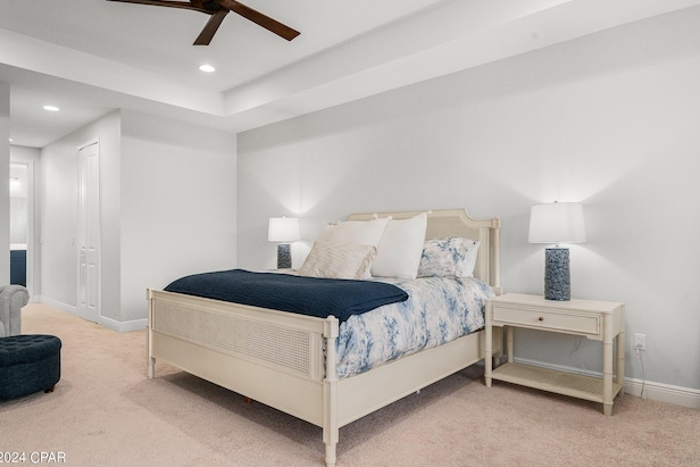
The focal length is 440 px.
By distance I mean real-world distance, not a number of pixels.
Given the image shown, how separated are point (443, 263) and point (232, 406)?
5.92ft

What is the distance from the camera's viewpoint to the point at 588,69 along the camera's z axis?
10.1 feet

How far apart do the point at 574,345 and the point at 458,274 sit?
0.93m

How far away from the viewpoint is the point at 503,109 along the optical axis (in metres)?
3.47

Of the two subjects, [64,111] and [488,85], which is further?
[64,111]

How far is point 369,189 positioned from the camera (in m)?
4.35

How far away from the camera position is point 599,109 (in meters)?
3.03

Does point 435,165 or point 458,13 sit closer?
point 458,13

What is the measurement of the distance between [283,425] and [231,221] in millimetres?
3808

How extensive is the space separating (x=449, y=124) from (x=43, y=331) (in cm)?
467

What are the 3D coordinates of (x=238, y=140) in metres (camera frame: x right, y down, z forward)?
(-1.49, -1.23, 5.87)

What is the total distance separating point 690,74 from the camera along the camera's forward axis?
271 centimetres

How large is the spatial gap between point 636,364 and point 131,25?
14.3 feet

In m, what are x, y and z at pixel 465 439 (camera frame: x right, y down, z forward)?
(0.59, 1.05, 2.25)

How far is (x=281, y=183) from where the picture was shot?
526 cm

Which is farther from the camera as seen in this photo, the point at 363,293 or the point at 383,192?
the point at 383,192

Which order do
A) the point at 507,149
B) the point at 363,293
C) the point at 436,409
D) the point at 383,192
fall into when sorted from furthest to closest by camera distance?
the point at 383,192 > the point at 507,149 > the point at 436,409 > the point at 363,293

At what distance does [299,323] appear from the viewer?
214 cm

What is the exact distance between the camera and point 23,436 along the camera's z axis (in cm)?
225

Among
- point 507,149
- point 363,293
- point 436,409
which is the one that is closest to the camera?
point 363,293

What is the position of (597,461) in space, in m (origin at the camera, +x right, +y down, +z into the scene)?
(1.13, 1.04, 2.02)

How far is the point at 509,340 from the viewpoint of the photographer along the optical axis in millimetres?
3387

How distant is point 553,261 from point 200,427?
7.82 feet
